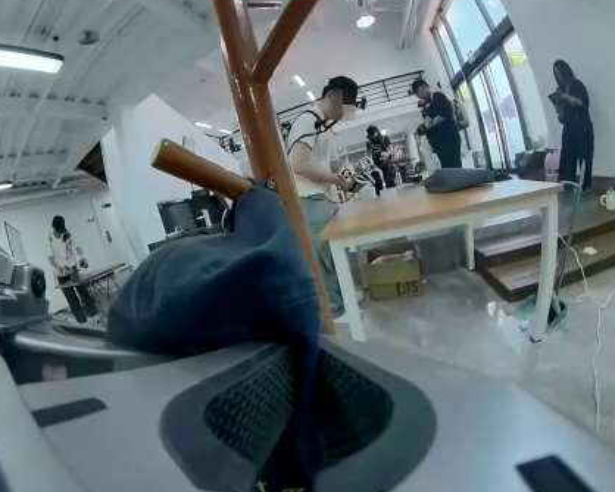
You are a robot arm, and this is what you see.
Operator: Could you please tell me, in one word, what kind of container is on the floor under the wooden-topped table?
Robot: Box
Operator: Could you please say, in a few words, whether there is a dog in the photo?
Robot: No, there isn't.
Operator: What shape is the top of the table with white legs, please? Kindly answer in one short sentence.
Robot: The tabletop is rectangular.
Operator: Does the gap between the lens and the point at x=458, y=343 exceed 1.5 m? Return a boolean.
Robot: False
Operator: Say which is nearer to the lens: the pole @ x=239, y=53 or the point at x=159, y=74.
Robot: The pole @ x=239, y=53.
